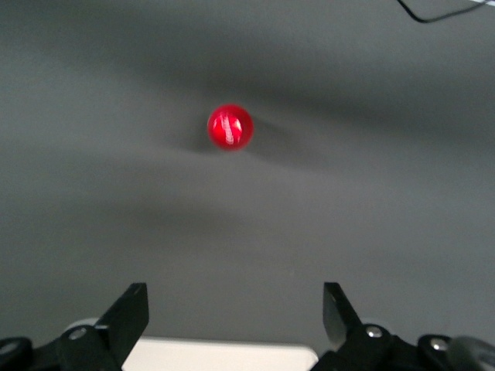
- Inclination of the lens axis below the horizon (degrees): 79 degrees
